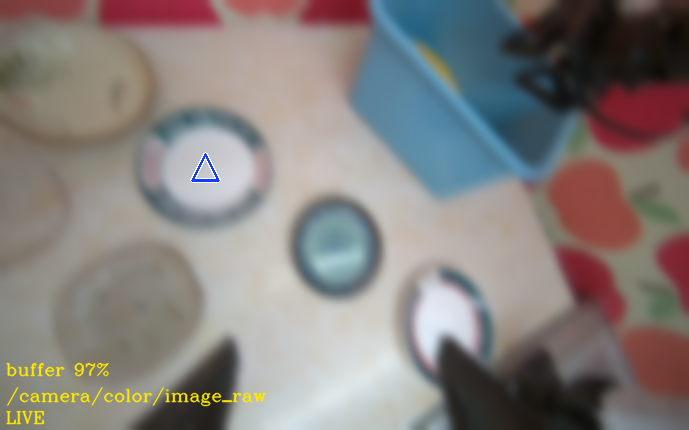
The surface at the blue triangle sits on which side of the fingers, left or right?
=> left
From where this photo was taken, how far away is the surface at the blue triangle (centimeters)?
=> 37.5
